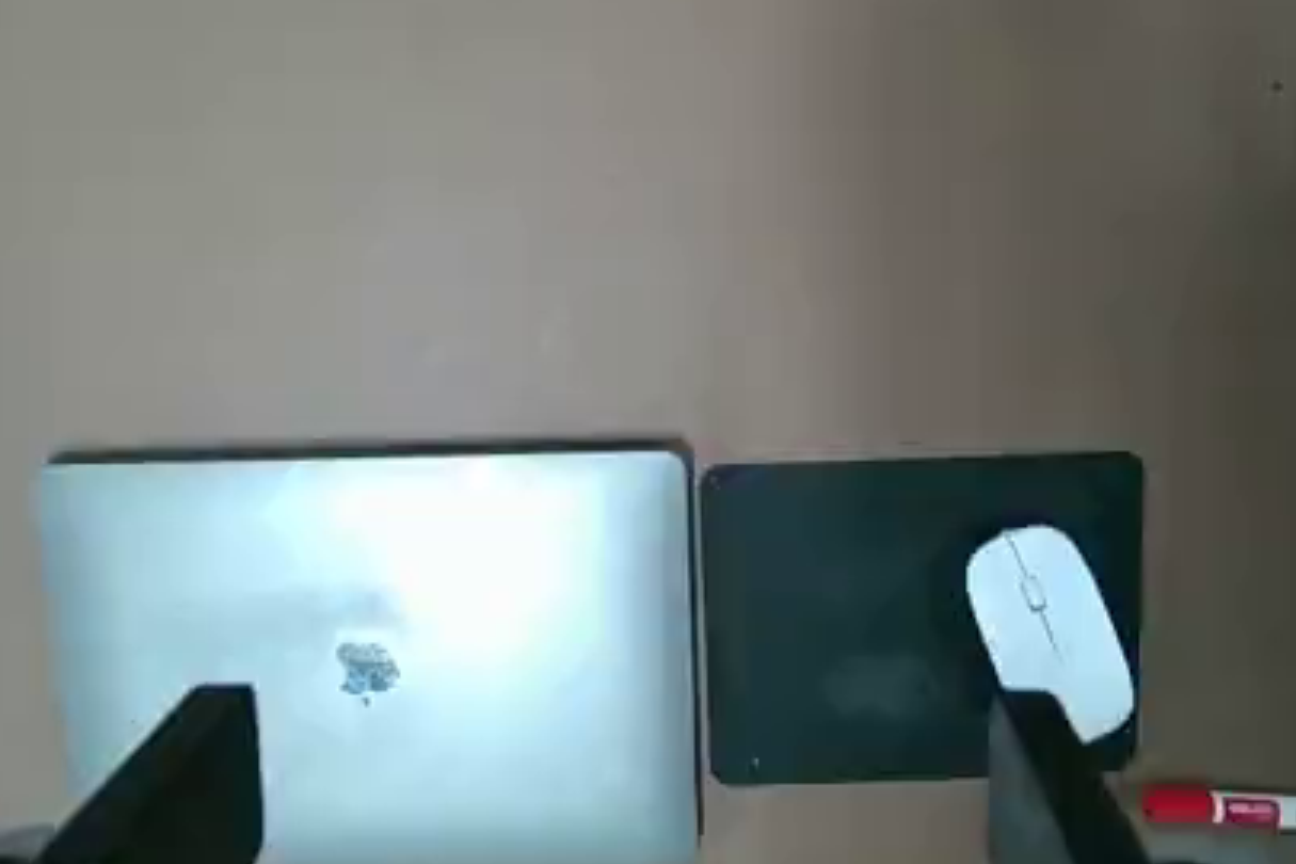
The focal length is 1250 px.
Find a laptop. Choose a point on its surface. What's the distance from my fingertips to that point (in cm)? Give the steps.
Where the fingertips would meet: pixel (634, 705), depth ≈ 15.6 cm
Laptop: pixel (456, 628), depth ≈ 58.8 cm
Forward = object depth − fingertip depth = 58.8 − 15.6 = 43.2 cm
Right of the fingertips ≈ -10.7 cm
Down from the fingertips ≈ 10.4 cm
Total distance = √(forward² + right² + down²) = √(43.2² + (-10.7)² + 10.4²) = 45.7 cm
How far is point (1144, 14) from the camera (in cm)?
55.1
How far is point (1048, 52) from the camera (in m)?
0.554
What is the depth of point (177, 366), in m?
0.576
